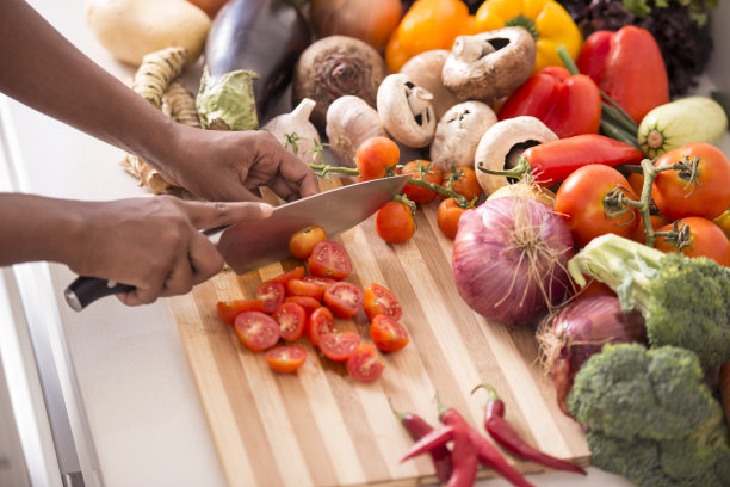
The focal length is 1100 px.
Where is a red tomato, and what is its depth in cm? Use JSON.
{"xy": [592, 203], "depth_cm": 84.5}
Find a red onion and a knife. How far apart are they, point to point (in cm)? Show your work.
Red onion: pixel (512, 259), depth ≈ 82.4 cm
Knife: pixel (271, 232), depth ≈ 86.0 cm
Difference in the image plane ≈ 18.5 cm
Depth difference = 86.0 − 82.4 = 3.6 cm
Distance = √(difference in the image plane² + depth difference²) = √(18.5² + 3.6²) = 18.8 cm
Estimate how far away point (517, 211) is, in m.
0.836
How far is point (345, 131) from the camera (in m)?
0.965
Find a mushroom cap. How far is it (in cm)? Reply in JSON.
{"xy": [489, 63], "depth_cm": 94.7}
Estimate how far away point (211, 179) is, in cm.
88.0
